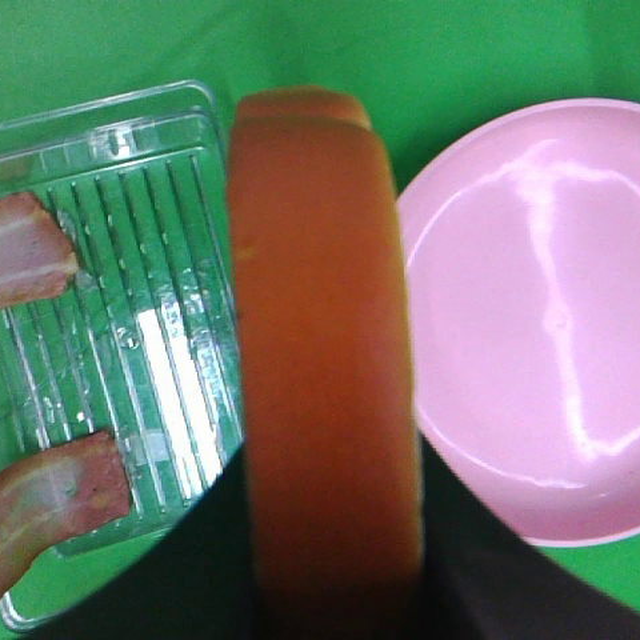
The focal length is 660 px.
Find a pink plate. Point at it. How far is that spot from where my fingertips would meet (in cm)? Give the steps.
Where the fingertips would meet: at (328, 463), depth ≈ 12.1 cm
Pink plate: at (582, 234), depth ≈ 32.7 cm
Forward = object depth - fingertip depth = 32.7 - 12.1 = 20.6 cm
Right of the fingertips ≈ 12.5 cm
Down from the fingertips ≈ -6.0 cm
Straight-line distance = sqrt(forward^2 + right^2 + down^2) = sqrt(20.6^2 + 12.5^2 + (-6.0)^2) = 24.8 cm
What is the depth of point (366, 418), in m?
0.07
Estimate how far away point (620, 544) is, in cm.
35.0
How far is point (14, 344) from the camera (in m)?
0.31
